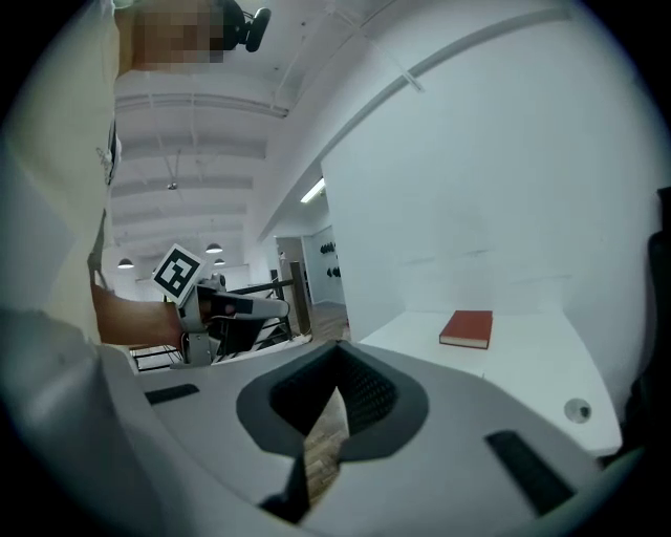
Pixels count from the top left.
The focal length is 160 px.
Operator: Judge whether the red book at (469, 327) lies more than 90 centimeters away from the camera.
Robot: No.
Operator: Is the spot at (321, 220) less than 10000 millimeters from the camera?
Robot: Yes.
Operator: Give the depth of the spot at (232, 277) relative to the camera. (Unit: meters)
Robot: Approx. 5.092 meters.
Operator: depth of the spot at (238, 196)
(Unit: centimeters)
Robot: Approx. 388.7 centimeters.
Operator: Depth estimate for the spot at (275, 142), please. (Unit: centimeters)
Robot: Approx. 209.1 centimeters.
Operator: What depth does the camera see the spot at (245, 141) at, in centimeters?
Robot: Approx. 218.4 centimeters.
